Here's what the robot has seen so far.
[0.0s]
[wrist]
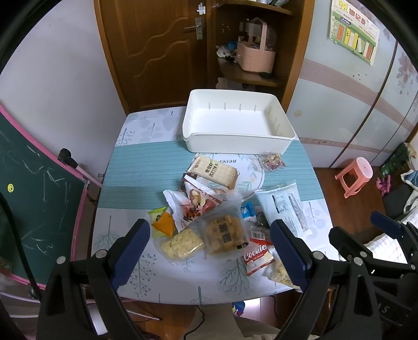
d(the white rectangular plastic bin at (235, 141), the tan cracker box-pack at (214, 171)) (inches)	3.8
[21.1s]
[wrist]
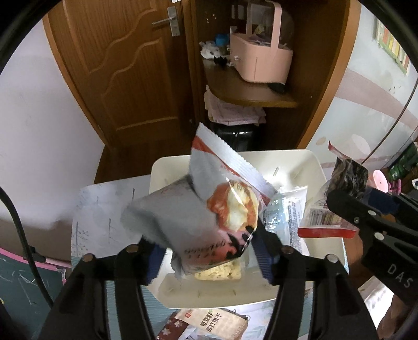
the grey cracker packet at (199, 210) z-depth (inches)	3.3
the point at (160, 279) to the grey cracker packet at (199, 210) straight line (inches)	8.4
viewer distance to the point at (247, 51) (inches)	14.7
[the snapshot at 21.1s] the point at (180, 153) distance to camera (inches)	48.5
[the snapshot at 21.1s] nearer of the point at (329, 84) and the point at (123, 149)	point at (329, 84)
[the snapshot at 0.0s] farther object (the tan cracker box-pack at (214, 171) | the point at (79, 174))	point at (79, 174)
